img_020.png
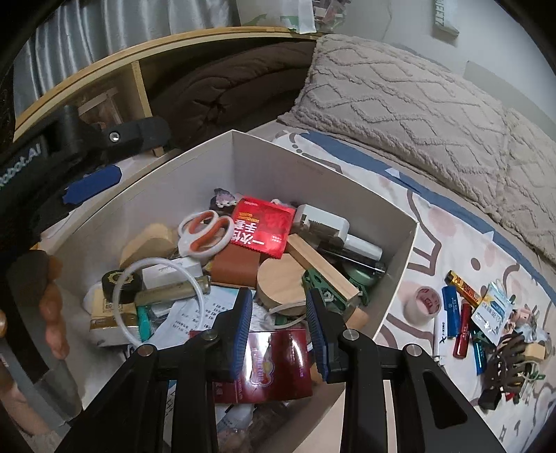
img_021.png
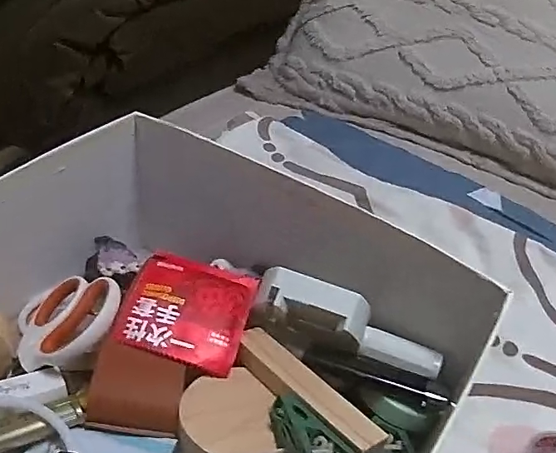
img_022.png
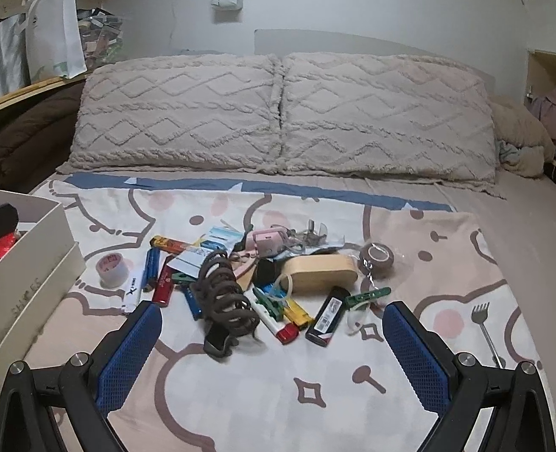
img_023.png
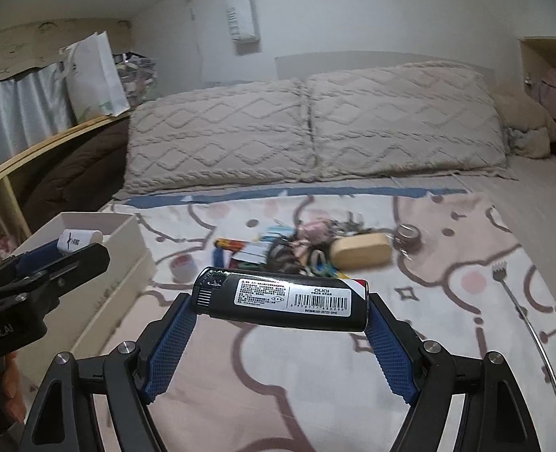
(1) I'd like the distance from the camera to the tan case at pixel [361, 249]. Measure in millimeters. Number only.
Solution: 317
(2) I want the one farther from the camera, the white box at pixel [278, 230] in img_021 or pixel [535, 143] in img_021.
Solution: pixel [535, 143] in img_021
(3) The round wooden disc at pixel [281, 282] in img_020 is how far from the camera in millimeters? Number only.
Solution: 195
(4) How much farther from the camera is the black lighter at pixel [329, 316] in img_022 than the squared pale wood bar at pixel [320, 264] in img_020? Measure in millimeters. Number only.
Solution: 59
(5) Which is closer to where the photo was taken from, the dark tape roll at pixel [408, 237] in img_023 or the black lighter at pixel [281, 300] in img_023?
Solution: black lighter
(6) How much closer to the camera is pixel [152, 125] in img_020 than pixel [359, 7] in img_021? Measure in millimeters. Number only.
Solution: 522
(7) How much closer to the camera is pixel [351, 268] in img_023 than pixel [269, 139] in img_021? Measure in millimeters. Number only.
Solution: 158
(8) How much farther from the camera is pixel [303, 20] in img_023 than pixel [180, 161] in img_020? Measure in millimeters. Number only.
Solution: 633
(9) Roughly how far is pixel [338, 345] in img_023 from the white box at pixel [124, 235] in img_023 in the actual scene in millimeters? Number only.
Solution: 331
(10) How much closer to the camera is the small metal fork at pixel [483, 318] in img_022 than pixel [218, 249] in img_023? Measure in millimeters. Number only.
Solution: 179
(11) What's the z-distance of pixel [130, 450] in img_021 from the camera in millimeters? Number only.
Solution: 208
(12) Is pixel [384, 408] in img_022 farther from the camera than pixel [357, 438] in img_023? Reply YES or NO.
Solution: YES
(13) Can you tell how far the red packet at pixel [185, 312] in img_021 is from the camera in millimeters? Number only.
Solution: 259
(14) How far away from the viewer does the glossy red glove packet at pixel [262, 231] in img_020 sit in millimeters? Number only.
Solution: 222
